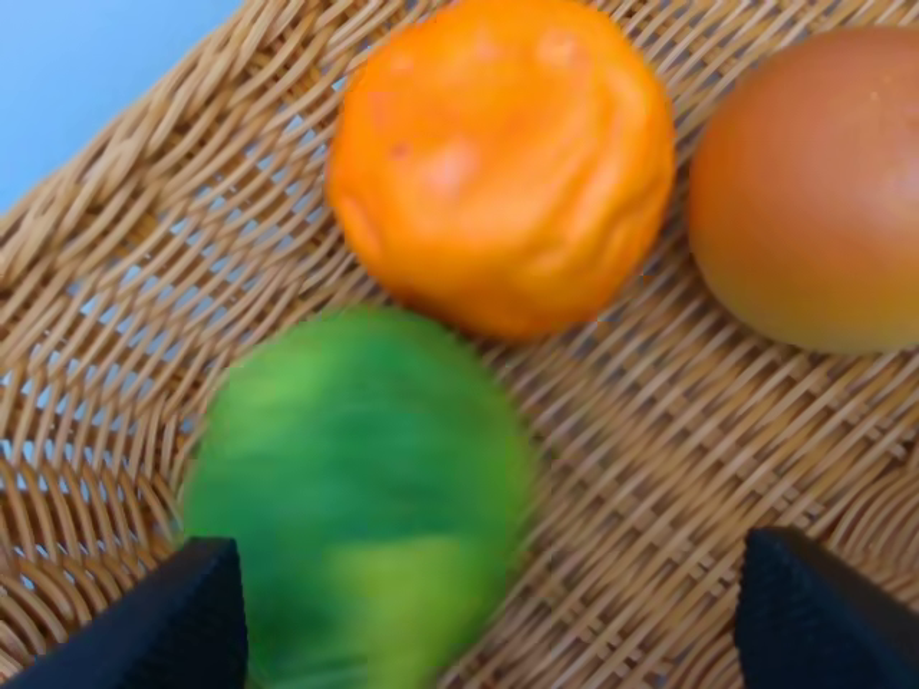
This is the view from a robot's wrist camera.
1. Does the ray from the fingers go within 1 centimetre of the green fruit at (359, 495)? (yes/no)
no
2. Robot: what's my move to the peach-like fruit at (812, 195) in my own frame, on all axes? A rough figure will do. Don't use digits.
right: six centimetres, up: four centimetres and forward: five centimetres
